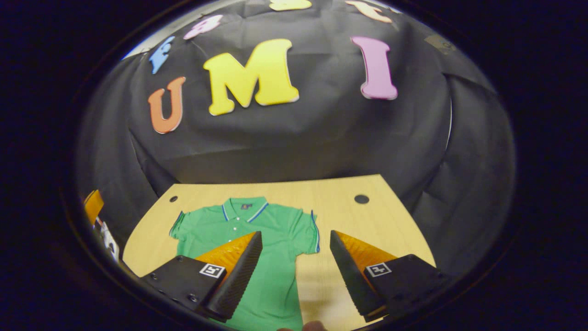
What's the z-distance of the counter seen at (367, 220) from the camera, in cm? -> About 37.9 centimeters.
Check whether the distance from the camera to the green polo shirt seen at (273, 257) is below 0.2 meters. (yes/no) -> No.
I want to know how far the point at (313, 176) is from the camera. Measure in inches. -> It's 23.8 inches away.
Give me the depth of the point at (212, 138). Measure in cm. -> Looks like 51.7 centimeters.
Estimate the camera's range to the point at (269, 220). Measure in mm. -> Looks like 426 millimeters.
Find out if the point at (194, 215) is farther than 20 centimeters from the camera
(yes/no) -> Yes.
